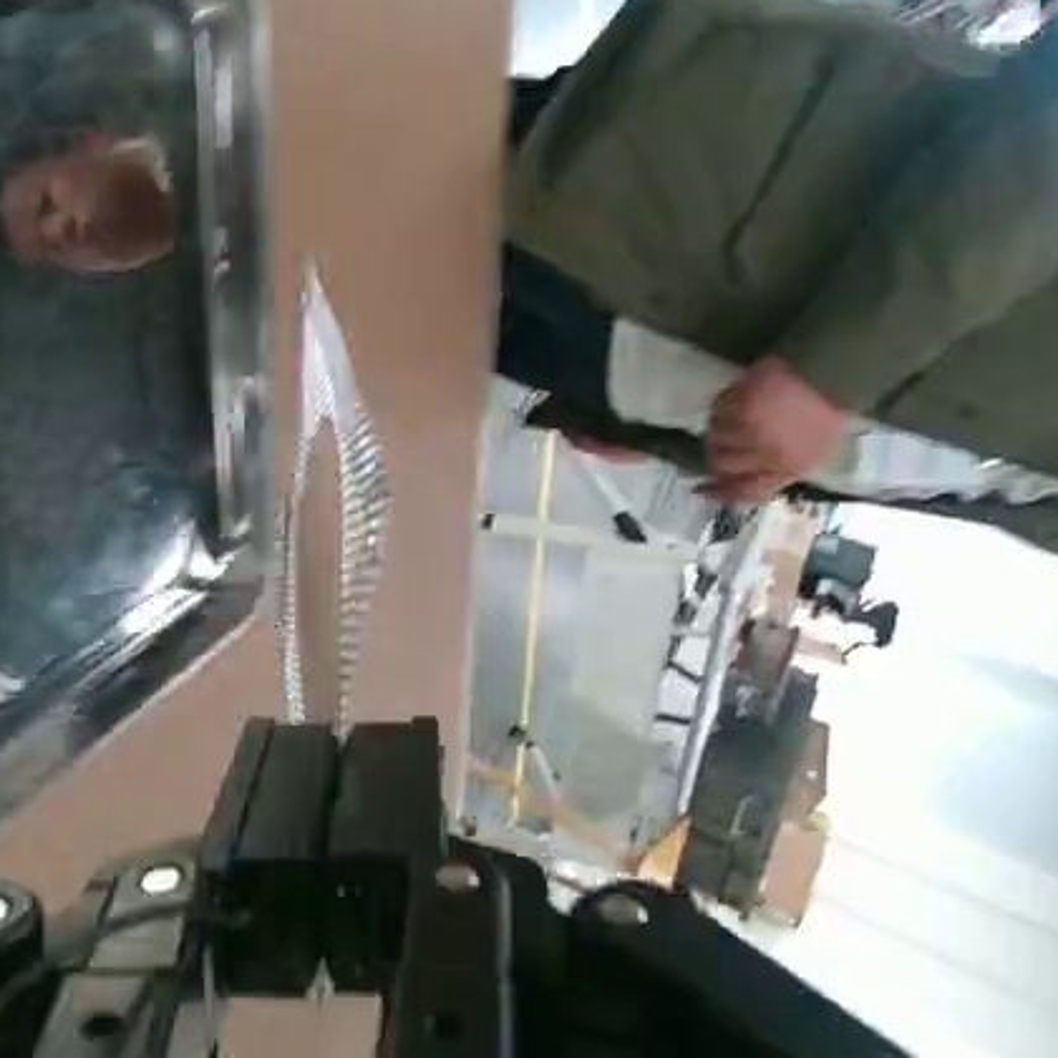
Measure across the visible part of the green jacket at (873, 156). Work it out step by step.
Actual span ≈ 26.3 cm
Opposite edges: (844, 404), (889, 21)
Apparent span = √((889 - 844)² + (404 - 21)²) = 386 px
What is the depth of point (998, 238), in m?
0.56
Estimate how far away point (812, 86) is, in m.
0.64
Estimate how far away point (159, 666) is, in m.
0.39
